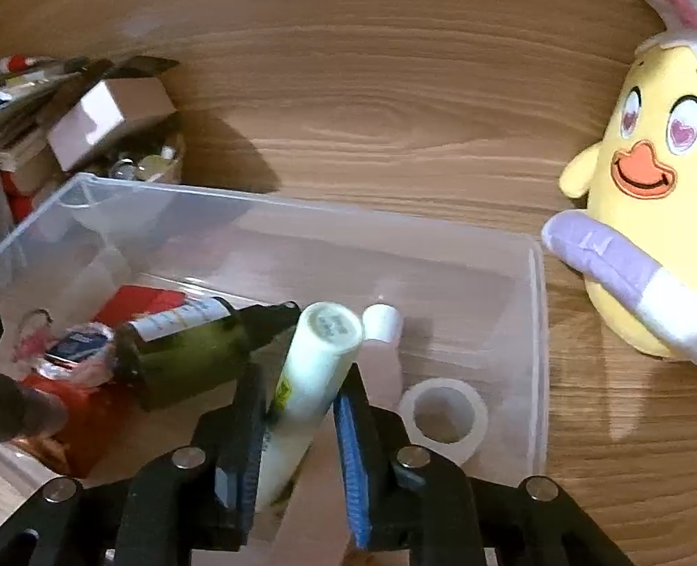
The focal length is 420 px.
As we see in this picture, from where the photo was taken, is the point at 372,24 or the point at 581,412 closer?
the point at 581,412

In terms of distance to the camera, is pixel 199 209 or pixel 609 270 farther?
pixel 199 209

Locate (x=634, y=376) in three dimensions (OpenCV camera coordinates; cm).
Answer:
(16.7, 5.4, 19.8)

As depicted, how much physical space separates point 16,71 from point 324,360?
381 mm

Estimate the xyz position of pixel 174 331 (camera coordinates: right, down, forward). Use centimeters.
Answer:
(-7.1, 2.0, 16.3)

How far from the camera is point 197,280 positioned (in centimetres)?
24.5

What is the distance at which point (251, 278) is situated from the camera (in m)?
0.229

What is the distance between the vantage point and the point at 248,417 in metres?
0.092

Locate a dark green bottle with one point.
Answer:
(193, 360)

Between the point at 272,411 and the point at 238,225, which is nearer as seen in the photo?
the point at 272,411

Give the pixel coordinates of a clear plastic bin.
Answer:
(534,299)

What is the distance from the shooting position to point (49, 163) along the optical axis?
0.820 feet

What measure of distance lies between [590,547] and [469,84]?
26.7cm

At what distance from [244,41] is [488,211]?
220 millimetres

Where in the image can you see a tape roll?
(441, 418)

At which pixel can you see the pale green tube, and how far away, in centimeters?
(325, 340), 9.3 centimeters

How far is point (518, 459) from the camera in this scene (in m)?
0.110

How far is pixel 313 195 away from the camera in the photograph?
1.085 ft

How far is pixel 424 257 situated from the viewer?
0.615 ft

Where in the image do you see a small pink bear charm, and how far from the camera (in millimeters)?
[32, 350], 180 millimeters

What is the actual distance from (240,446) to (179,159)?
0.810 ft

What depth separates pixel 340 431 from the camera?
9.4cm
